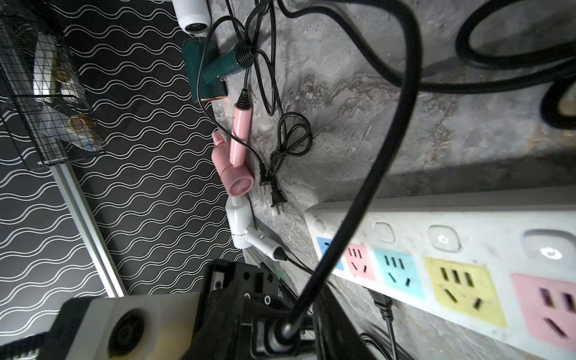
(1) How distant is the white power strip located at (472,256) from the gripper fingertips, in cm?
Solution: Around 11.4 centimeters to the white power strip located at (472,256).
